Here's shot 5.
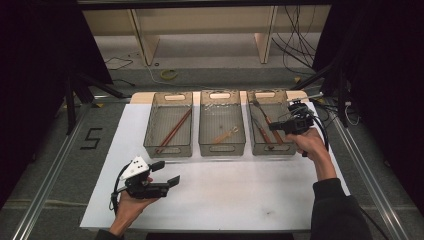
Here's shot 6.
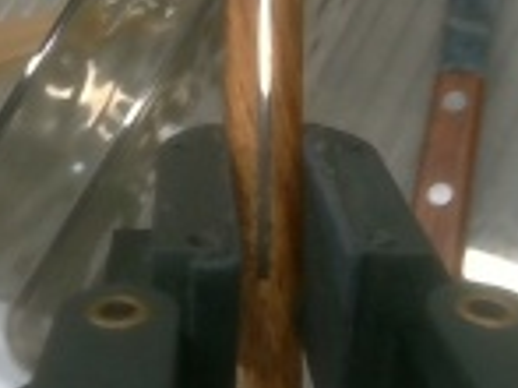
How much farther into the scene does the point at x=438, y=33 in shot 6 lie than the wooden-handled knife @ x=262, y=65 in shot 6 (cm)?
~15.2 cm.
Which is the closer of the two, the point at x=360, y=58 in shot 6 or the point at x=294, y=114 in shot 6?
The point at x=294, y=114 in shot 6.
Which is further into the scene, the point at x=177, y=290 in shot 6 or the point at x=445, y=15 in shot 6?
The point at x=445, y=15 in shot 6.
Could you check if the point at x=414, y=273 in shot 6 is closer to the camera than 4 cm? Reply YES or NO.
NO.
